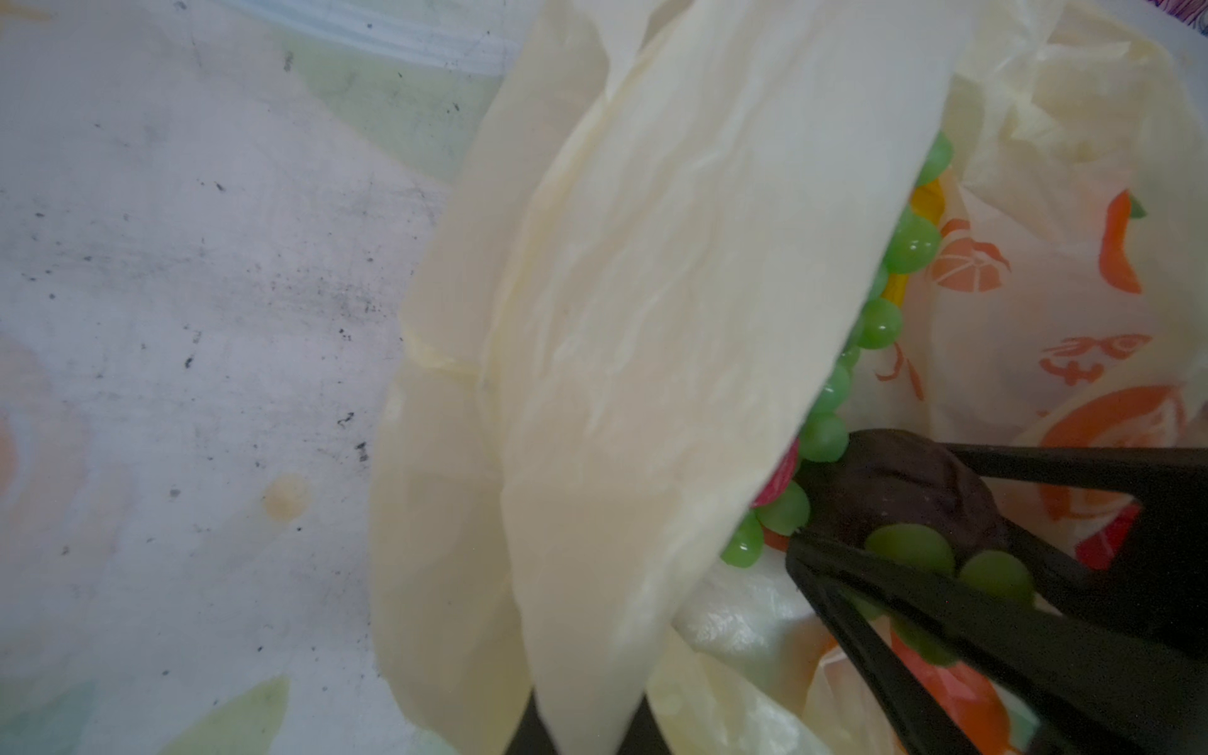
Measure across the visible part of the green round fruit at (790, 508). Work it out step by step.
Physical size ≈ 1.7 cm
Edges: (766, 528), (807, 496)
Size in pixels = √((807 - 766)² + (528 - 496)²) = 52 px
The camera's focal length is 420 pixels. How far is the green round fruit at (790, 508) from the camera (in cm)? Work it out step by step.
Distance from the camera = focal length × physical size / size in pixels = 420 × 1.7 / 52 = 13.7 cm
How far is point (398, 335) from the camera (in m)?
0.15
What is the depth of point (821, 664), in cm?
16.2
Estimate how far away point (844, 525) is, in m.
0.14
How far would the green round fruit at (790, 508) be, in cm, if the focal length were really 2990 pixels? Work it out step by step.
Distance from the camera = focal length × physical size / size in pixels = 2990 × 1.7 / 52 = 97.8 cm
